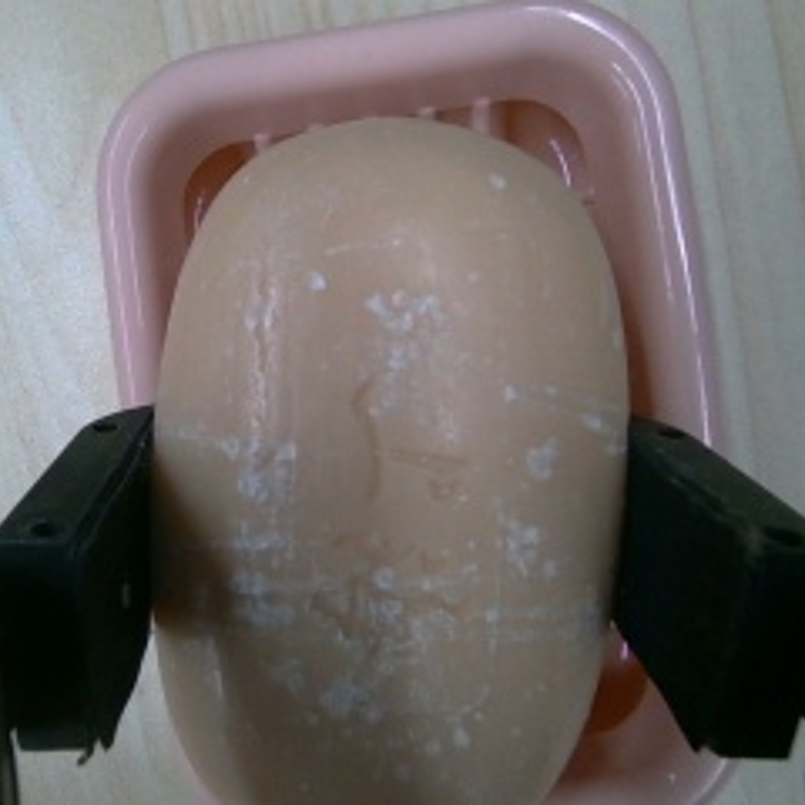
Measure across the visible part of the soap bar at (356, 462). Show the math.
Actual size ≈ 4.8 cm
Endpoints: (155, 462), (622, 462)
Size in the image = 622 - 155 = 467 px
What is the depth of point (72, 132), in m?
0.141
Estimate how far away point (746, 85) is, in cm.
13.0
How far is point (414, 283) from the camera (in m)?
0.068
